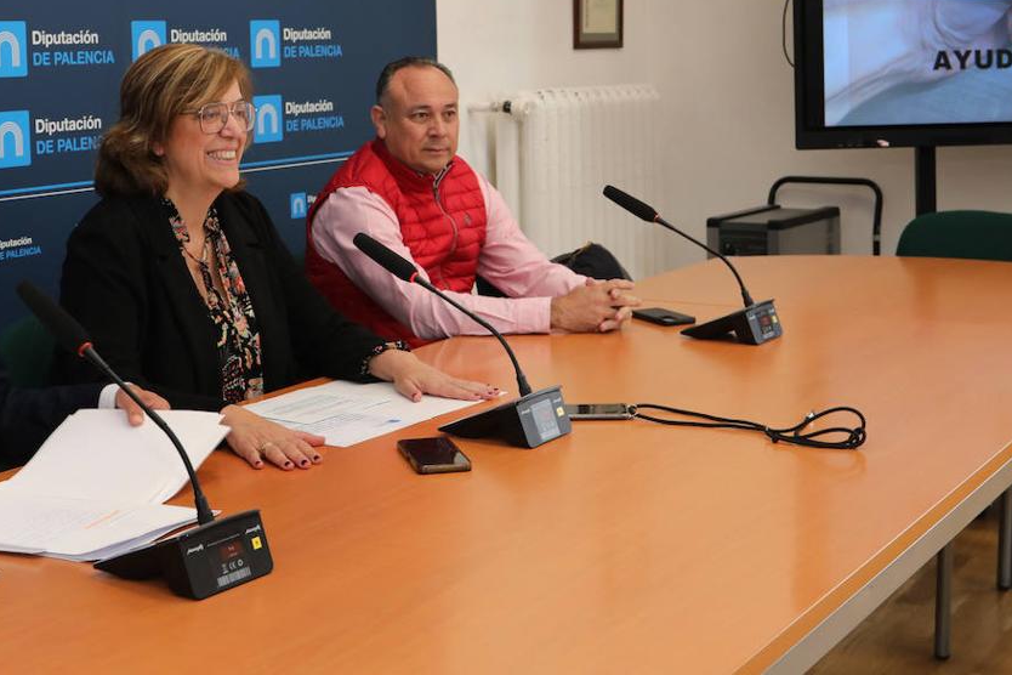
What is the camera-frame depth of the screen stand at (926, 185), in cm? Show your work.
Edge pixels: (924, 145), (925, 214)
True span across the line of sight ~ 24.7 cm
Span in the image = sqrt((925 - 924)**2 + (214 - 145)**2) = 69 px
Focal length ~ 1430 px
Depth = focal length * true span / span in the image = 1430 * 24.7 / 69 = 511.9 cm
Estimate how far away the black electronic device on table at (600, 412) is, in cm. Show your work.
Edge pixels: (568, 412), (634, 411)
True span across the line of sight ~ 10.4 cm
Span in the image = sqrt((634 - 568)**2 + (412 - 411)**2) = 66 px
Depth = focal length * true span / span in the image = 1430 * 10.4 / 66 = 225.3 cm
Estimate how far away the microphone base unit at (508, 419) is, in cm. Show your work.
Edge pixels: (442, 431), (559, 388)
True span across the line of sight ~ 18.7 cm
Span in the image = sqrt((559 - 442)**2 + (431 - 388)**2) = 125 px
Depth = focal length * true span / span in the image = 1430 * 18.7 / 125 = 213.9 cm
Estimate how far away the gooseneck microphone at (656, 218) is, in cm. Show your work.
Edge pixels: (605, 185), (754, 303)
True span across the line of sight ~ 39.3 cm
Span in the image = sqrt((754 - 605)**2 + (303 - 185)**2) = 190 px
Depth = focal length * true span / span in the image = 1430 * 39.3 / 190 = 295.8 cm
